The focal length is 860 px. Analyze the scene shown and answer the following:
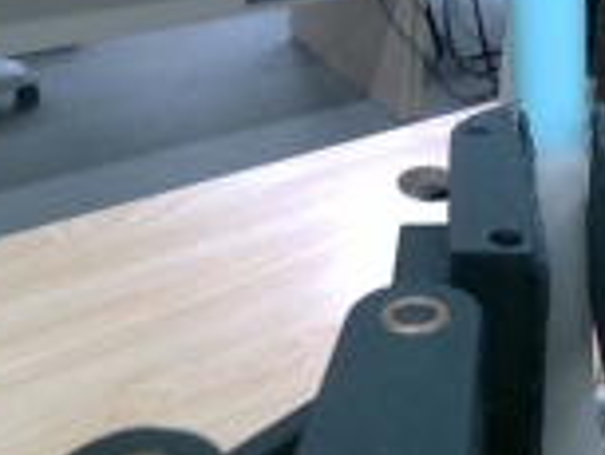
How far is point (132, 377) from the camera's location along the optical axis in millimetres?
481

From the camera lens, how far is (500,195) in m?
0.08

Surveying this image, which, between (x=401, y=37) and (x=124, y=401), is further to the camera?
(x=401, y=37)

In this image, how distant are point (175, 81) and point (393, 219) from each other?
1515mm

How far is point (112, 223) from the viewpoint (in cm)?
59.6

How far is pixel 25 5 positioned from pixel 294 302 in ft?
3.54

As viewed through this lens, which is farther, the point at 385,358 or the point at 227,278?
the point at 227,278

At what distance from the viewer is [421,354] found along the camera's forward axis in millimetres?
67

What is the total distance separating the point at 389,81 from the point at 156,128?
49.8 cm

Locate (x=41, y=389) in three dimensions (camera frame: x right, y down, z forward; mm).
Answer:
(-129, 80, 478)

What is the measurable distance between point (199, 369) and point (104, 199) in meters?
1.20

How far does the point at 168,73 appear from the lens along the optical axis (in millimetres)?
2066

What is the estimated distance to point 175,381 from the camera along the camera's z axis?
47.7 cm

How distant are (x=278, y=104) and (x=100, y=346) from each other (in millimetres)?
1470

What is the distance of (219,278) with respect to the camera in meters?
0.55

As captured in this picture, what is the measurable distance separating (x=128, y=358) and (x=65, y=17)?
3.587 feet

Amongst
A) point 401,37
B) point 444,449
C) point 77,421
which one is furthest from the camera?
point 401,37

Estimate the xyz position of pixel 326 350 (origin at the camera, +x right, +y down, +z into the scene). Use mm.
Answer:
(15, 67, 488)

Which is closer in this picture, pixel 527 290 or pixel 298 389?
pixel 527 290

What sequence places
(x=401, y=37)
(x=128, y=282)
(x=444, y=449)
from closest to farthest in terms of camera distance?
(x=444, y=449)
(x=128, y=282)
(x=401, y=37)

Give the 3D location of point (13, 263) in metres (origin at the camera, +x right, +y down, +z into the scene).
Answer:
(-0.171, 0.019, 0.566)

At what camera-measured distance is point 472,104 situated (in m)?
1.87

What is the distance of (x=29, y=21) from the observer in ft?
4.73
